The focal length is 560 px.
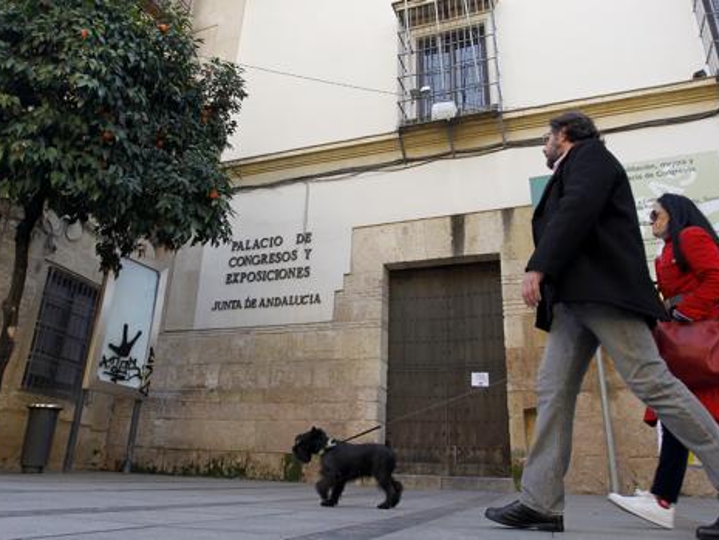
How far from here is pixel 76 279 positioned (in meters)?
8.51

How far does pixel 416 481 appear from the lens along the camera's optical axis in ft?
21.4

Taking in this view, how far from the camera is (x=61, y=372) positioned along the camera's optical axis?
820 cm

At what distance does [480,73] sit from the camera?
8465 mm

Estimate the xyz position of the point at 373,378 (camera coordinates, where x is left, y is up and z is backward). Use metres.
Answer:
(-0.17, -1.37, -7.07)

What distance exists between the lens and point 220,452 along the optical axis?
24.2 feet

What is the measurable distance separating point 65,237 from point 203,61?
4.09 meters

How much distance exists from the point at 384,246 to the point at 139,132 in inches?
136

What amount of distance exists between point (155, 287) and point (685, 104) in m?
7.43

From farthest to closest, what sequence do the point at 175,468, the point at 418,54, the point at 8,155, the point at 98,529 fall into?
the point at 418,54 → the point at 175,468 → the point at 8,155 → the point at 98,529

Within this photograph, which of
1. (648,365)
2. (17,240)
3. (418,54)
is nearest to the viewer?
(648,365)

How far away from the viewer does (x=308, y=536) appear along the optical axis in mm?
1976

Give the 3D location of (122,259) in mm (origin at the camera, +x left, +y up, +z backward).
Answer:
(3269, 149, -7609)

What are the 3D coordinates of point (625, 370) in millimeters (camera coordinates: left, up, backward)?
(-1064, -403, -2282)

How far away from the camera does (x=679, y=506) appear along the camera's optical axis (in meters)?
4.45

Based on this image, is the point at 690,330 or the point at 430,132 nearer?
the point at 690,330

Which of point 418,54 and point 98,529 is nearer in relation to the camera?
point 98,529

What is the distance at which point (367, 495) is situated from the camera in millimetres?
5135

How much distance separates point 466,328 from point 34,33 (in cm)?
588

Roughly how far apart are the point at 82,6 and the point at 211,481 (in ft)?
17.7

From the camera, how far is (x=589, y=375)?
6.38 m

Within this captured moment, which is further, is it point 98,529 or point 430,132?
point 430,132

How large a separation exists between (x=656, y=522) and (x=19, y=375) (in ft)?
25.6
